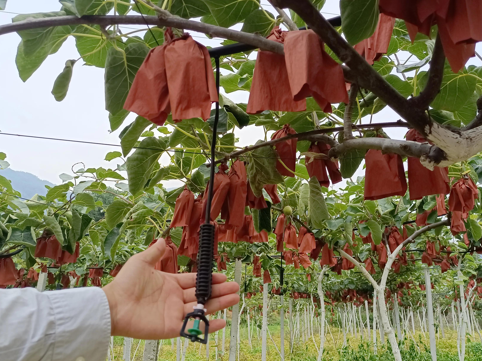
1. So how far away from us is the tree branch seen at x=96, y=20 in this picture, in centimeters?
80.1 cm
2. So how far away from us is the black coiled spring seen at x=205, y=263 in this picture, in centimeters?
70.4 cm
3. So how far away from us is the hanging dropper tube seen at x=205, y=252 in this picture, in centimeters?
71.0 cm
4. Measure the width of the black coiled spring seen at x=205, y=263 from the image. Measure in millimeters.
20 mm
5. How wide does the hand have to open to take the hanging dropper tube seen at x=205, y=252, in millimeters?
21 mm
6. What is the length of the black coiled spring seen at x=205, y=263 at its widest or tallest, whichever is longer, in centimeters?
11.7 cm
